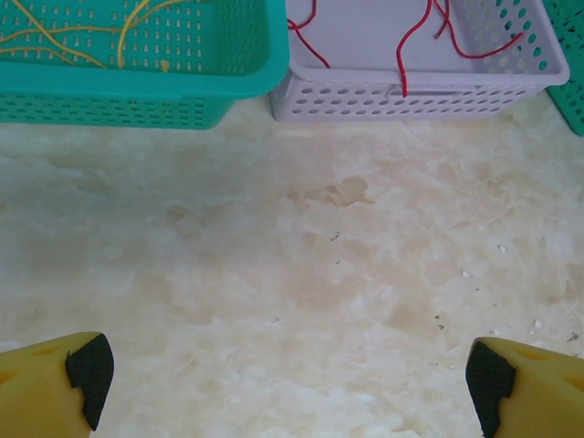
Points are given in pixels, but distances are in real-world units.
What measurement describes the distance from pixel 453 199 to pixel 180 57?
281 mm

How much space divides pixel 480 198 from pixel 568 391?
31.9 centimetres

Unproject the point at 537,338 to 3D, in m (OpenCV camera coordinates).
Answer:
(0.225, 0.105, 0.317)

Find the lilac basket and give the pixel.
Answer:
(411, 97)

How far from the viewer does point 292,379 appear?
0.26 metres

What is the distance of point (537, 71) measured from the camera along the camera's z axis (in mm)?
322

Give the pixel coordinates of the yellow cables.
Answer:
(55, 40)

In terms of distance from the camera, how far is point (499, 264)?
331 millimetres

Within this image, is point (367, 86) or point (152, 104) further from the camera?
point (367, 86)

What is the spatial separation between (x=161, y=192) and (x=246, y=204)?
0.07 metres

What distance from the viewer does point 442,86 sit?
274mm

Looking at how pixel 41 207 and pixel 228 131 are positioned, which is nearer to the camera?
pixel 41 207

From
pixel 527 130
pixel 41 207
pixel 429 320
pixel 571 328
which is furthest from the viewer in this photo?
pixel 527 130

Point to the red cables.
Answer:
[401, 55]

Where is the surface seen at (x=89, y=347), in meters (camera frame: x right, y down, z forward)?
(-0.047, 0.030, 0.086)

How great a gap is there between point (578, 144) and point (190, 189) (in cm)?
42.6

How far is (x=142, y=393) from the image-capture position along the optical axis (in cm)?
23.7

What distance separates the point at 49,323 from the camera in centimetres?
23.6

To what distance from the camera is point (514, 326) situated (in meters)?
0.32

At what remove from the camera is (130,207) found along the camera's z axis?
0.885 ft
